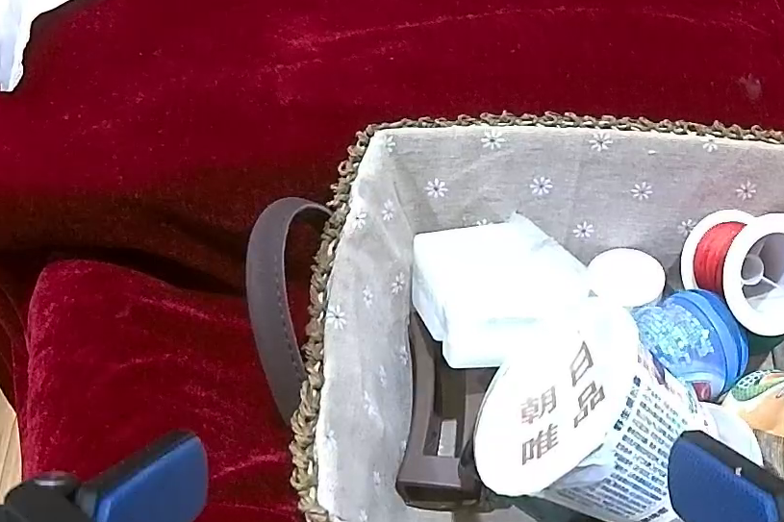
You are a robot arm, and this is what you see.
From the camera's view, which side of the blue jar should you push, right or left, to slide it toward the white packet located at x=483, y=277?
right
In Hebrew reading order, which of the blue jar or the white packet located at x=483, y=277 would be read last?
the white packet
